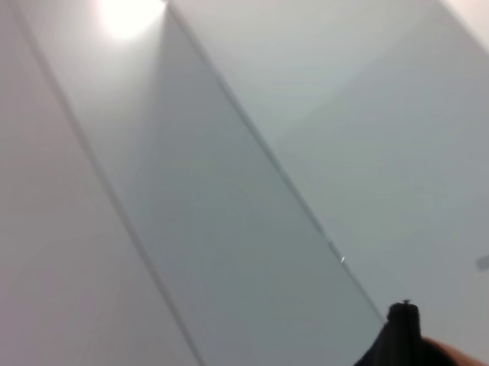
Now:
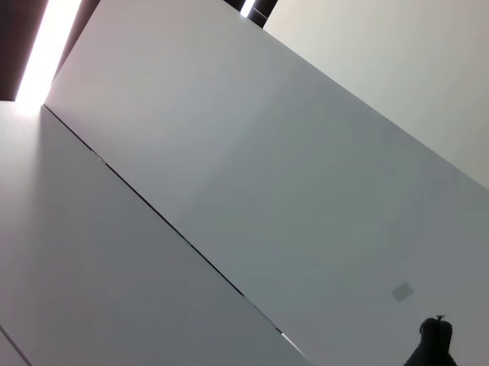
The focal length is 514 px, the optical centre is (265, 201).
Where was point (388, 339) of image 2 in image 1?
[458, 303]
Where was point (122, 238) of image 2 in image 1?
[222, 150]
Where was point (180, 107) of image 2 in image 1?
[301, 33]
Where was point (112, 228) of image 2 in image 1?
[214, 138]
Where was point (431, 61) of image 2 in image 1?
out of view
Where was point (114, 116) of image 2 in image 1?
[233, 30]
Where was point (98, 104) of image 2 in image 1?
[220, 15]
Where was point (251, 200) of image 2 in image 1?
[352, 141]
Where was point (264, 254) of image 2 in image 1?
[352, 195]
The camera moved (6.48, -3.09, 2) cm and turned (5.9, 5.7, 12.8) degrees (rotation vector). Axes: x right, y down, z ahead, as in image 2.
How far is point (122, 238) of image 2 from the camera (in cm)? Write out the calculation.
Same point in image 1: (222, 150)
Lens distortion: small
Without the rotation = (222, 150) rotated by (-5.9, -5.7, -12.8) degrees = (166, 219)
Parallax in x = 166 - 122 = 44 px
Pixels from centre = 166 - 265 = -99 px
Depth = (focal length · move right - pixels from centre · move ahead) / parallax = (514 · 6.48 - (-99) · 2) / 44 = (3330.72 - (-198)) / 44 = 3528.72 / 44 = 80.2 cm
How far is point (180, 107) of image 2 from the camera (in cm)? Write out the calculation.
Same point in image 1: (301, 33)
Lens distortion: small
Without the rotation = (301, 33) rotated by (-5.9, -5.7, -12.8) degrees = (219, 91)
Parallax in x = 219 - 180 = 39 px
Pixels from centre = 219 - 265 = -46 px
Depth = (focal length · move right - pixels from centre · move ahead) / parallax = (514 · 6.48 - (-46) · 2) / 39 = (3330.72 - (-92)) / 39 = 3422.72 / 39 = 87.8 cm
